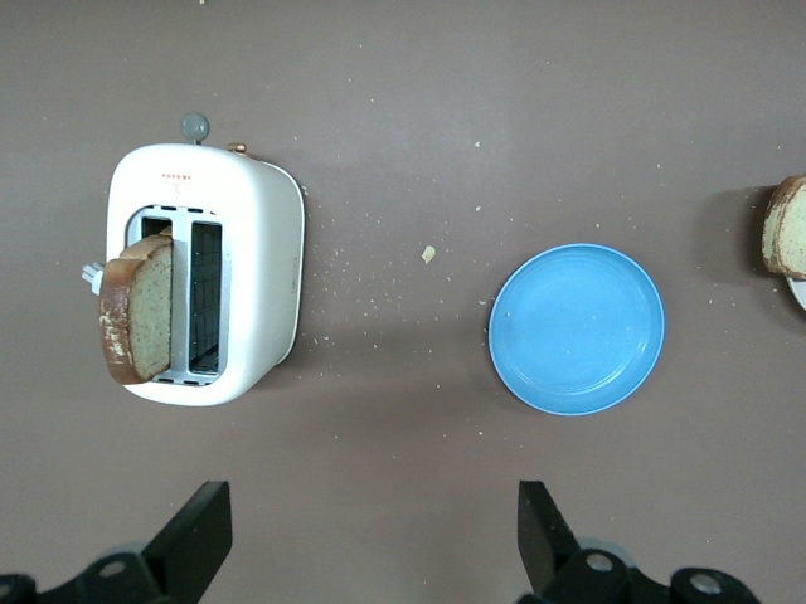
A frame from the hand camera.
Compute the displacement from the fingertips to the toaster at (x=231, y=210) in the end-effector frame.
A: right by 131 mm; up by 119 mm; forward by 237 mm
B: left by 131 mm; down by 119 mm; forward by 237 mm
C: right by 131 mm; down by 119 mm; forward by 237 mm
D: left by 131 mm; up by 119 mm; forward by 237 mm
D
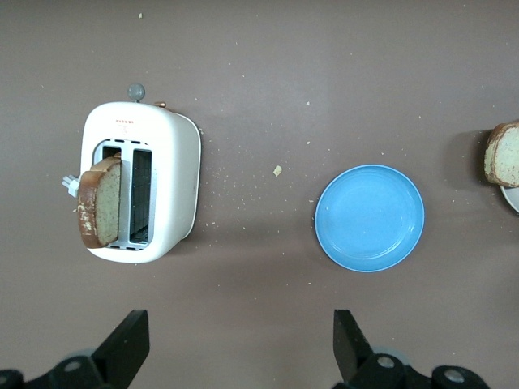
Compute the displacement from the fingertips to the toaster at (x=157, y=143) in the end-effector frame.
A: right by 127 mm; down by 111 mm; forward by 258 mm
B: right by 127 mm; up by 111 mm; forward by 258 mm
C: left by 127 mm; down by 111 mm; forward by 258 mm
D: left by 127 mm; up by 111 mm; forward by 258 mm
D
